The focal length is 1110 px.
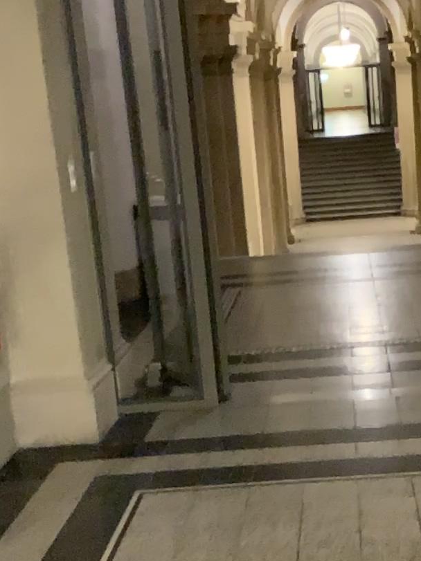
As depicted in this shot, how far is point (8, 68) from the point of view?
4652 mm

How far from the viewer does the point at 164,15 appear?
4.98 metres

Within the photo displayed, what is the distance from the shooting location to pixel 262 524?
3.73m

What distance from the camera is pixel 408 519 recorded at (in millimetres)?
3635

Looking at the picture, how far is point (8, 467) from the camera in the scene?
4.68 m

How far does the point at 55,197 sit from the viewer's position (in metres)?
4.76

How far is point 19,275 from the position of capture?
15.8ft
